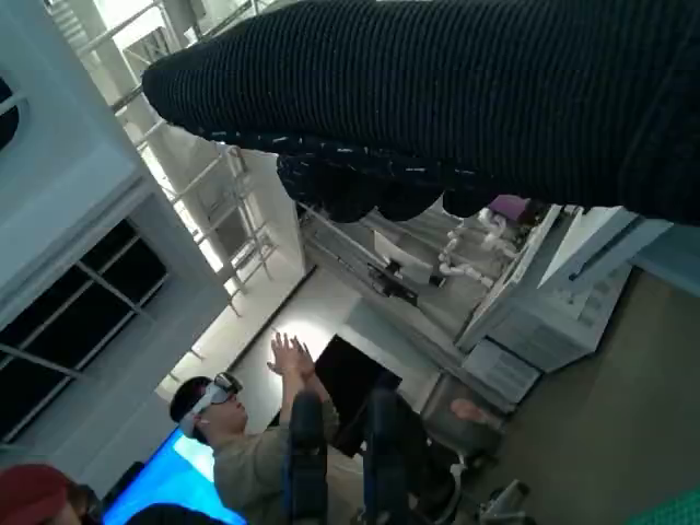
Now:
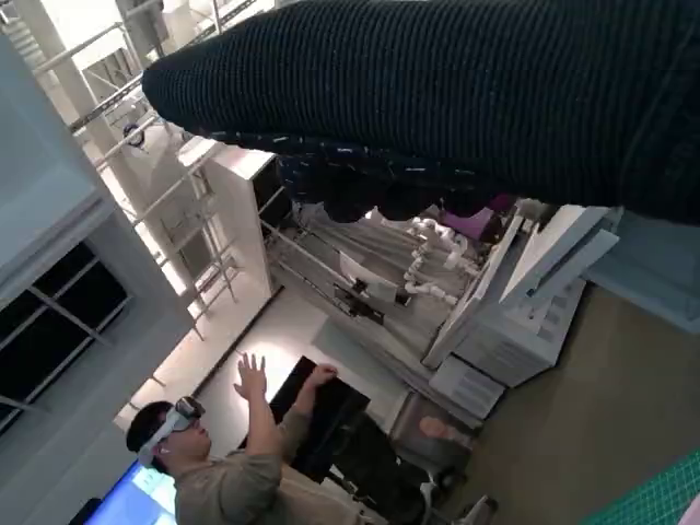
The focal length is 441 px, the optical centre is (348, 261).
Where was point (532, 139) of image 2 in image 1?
on the gripper
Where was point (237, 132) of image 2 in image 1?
on the gripper
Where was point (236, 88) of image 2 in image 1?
on the gripper
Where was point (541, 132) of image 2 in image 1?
on the gripper
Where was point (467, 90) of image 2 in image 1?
on the gripper
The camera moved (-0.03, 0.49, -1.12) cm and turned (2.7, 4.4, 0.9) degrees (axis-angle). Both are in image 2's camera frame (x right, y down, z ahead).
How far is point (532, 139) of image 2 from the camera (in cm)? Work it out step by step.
In image 1: it moves with the camera, so can't triangulate
Depth ~ 6.3 cm
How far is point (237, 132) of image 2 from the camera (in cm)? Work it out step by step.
In image 1: it moves with the camera, so can't triangulate
Depth ~ 8.5 cm
